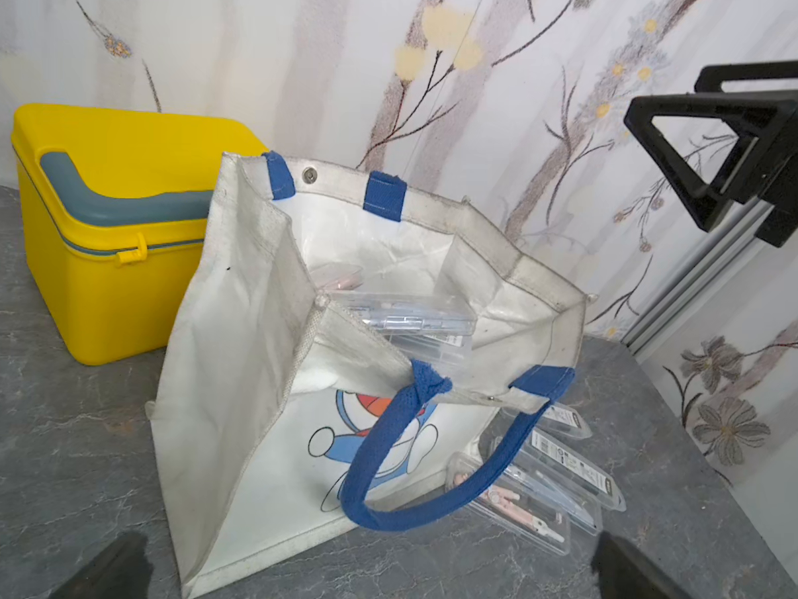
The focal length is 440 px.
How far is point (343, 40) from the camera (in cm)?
49.3
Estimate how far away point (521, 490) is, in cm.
47.5
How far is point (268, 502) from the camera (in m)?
0.31
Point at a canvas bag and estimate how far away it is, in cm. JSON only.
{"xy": [288, 432], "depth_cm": 29.0}
